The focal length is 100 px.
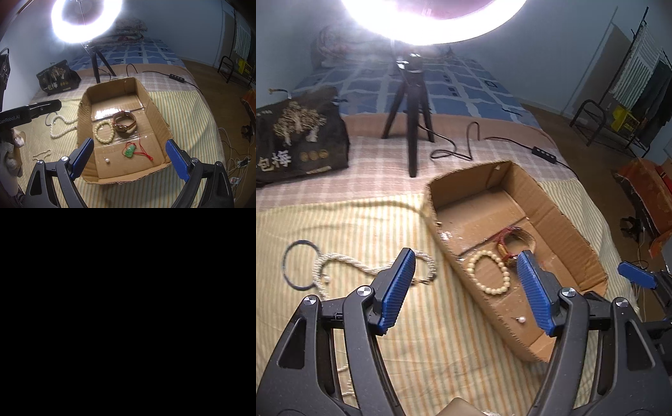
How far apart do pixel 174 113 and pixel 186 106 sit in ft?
0.166

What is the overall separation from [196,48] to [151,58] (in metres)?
1.369

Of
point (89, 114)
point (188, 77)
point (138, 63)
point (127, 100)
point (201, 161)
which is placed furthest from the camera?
point (138, 63)

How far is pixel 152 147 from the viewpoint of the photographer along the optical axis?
0.209 metres

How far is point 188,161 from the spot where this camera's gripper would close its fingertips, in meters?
0.081

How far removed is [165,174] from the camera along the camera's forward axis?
0.170m

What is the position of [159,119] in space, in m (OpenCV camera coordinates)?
(0.065, 0.017, 0.205)

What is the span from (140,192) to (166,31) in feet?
5.727

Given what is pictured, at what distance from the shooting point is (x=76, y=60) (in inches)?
30.96

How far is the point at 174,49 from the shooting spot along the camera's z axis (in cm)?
127.2

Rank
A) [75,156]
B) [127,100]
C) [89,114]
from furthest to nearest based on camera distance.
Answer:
[127,100]
[89,114]
[75,156]

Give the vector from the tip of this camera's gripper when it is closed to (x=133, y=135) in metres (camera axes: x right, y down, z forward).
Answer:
(0.010, 0.024, 0.107)

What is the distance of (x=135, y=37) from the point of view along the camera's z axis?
32.85 inches

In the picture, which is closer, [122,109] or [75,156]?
[75,156]

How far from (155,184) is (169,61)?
0.658 meters

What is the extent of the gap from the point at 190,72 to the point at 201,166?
1.419 metres

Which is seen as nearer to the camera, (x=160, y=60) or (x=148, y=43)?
(x=160, y=60)

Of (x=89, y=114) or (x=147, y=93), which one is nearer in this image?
(x=147, y=93)

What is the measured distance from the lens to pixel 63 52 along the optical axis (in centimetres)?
67.3

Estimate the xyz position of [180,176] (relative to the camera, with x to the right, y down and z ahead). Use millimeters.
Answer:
(47, 59, 66)

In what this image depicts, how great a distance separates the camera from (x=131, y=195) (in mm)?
148

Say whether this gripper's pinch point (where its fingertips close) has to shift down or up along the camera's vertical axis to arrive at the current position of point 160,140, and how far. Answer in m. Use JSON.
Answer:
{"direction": "down", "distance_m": 0.029}

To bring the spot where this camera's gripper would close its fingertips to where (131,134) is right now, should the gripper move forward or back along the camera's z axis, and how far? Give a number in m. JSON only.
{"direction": "forward", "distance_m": 0.111}

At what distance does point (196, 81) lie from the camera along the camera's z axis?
0.954 metres

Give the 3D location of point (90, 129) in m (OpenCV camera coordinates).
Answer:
(-0.102, 0.049, 0.244)

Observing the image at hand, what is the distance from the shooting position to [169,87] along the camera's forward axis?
35.0 cm

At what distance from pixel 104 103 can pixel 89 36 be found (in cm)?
25.8
